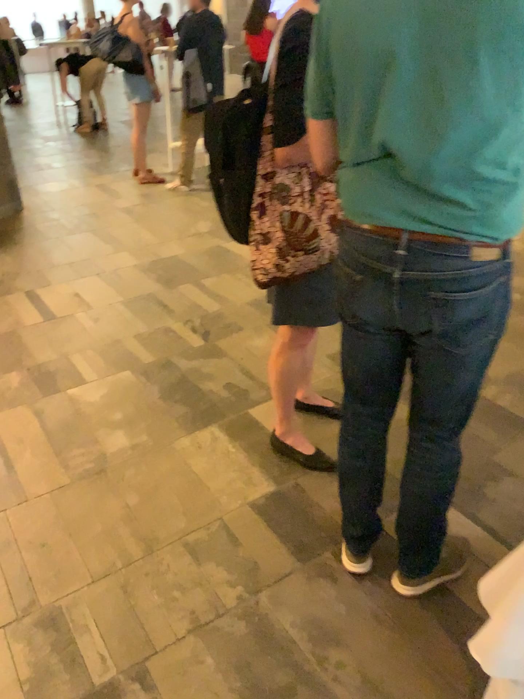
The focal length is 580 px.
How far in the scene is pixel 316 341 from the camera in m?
2.18

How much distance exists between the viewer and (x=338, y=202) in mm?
1250

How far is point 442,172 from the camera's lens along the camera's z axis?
1067 mm

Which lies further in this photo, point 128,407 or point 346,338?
point 128,407

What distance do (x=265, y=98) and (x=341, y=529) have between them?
1.20m

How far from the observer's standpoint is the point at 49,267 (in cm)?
371

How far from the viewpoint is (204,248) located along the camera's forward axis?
12.8 ft

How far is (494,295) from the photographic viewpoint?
112 centimetres

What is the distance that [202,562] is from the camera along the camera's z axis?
172cm

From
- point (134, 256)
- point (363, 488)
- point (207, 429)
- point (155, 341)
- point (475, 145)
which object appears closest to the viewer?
point (475, 145)

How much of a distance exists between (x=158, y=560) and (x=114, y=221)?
3306 millimetres

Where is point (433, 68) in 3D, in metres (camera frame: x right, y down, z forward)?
(0.29, -0.46, 0.99)

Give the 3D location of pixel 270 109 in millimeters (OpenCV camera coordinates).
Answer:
(24, -601, 1501)

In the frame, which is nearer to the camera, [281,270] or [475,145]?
[475,145]

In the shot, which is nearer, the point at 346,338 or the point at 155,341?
the point at 346,338

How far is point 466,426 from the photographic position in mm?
2297

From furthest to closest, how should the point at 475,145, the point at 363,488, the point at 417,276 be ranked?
the point at 363,488
the point at 417,276
the point at 475,145

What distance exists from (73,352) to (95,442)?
2.36ft

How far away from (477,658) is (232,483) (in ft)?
3.28

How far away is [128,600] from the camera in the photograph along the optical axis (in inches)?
63.4

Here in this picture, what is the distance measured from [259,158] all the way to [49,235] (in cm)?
317

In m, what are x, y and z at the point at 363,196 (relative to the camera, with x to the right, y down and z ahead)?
(0.21, -0.30, 1.18)

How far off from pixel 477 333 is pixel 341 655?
2.91ft
